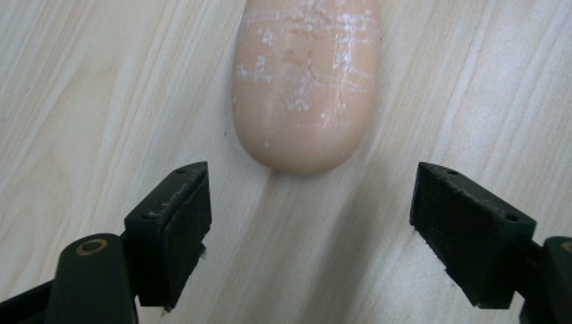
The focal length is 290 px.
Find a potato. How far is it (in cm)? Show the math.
Pixel: (304, 81)
Endpoints: (232, 87), (374, 87)
Apparent size = 374 - 232 = 142 px
Real size ≈ 5.5 cm
Depth = focal length * real size / apparent size = 290 * 5.5 / 142 = 11.2 cm
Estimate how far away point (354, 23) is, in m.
0.11
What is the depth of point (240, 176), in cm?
13.6
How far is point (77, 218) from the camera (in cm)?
14.4
